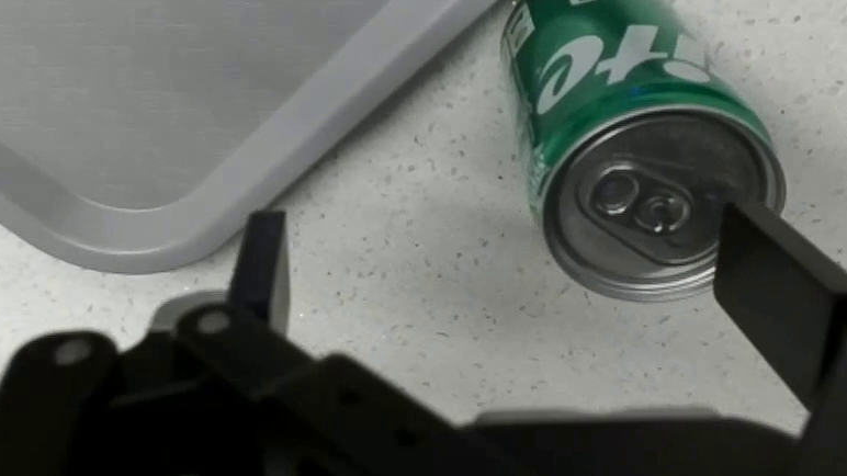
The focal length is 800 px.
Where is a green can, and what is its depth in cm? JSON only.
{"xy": [645, 139], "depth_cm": 17.6}
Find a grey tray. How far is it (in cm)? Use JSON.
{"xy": [109, 13], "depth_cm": 27.6}
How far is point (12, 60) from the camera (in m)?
0.286
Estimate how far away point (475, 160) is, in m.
0.300
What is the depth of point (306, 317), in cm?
34.1
